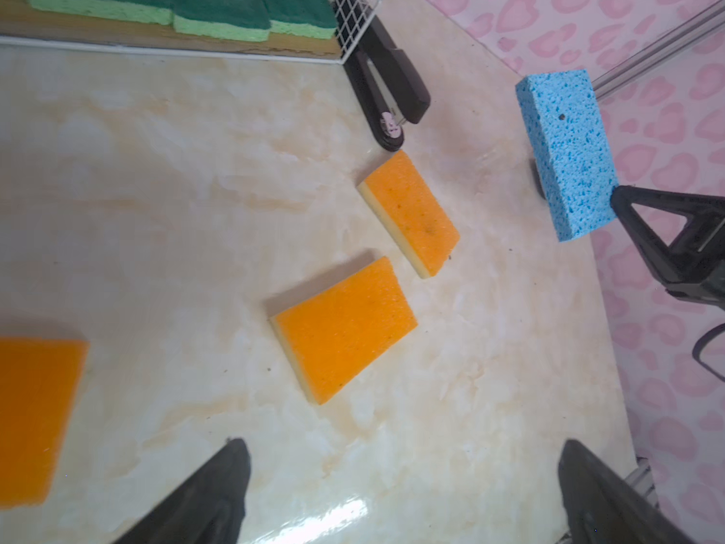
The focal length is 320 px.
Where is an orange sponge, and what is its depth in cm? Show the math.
Pixel: (347, 324)
Edge pixels: (291, 364), (406, 301)
Size in the image = sqrt((406 - 291)^2 + (364 - 301)^2) = 131 px
Physical size ≈ 11.4 cm
Distance from the camera = focal length * physical size / size in the image = 320 * 11.4 / 131 = 27.8 cm
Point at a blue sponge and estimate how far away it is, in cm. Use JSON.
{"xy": [556, 98], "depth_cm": 25.1}
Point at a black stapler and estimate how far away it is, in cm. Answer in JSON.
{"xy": [376, 51], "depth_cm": 32.2}
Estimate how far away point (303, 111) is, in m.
0.303
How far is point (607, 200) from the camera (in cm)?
26.3
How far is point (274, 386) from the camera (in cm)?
23.9
